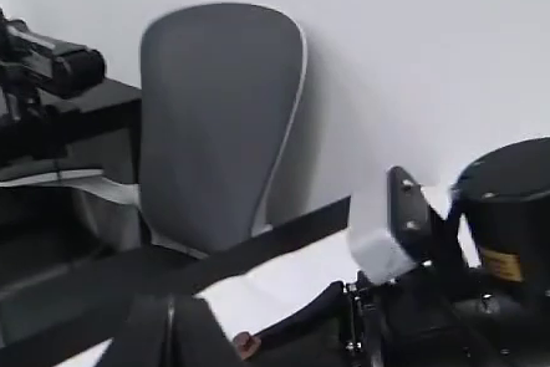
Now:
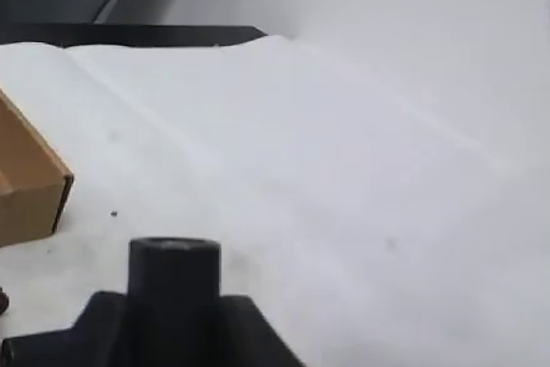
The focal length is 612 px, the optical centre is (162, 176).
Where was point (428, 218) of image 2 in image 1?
out of view
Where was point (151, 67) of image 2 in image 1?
[313, 269]
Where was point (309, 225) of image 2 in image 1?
out of view
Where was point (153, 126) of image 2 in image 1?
hidden
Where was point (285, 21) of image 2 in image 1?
[424, 170]
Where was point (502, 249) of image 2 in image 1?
out of view
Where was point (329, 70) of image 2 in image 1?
hidden
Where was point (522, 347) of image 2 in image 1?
out of view
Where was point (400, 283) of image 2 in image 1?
out of view
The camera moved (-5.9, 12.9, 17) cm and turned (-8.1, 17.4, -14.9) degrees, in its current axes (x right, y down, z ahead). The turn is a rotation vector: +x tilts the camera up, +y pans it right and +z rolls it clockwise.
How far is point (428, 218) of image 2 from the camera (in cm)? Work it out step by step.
Same point in image 1: out of view, so can't triangulate
Depth ≈ 51.7 cm
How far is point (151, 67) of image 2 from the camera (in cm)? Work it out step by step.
Same point in image 1: (313, 269)
Lens distortion: small
With the camera's turn undone = (313, 269) rotated by (8.1, -17.4, 14.9) degrees = (108, 192)
Shift in y = 192 - 67 = 125 px
Pixels from centre = 192 - 176 = 16 px
Depth = (focal length × move down - pixels from centre × move ahead) / shift = (612 × 12.9 - 16 × 17) / 125 = (7894.8 - 272) / 125 = 7622.8 / 125 = 61.0 cm
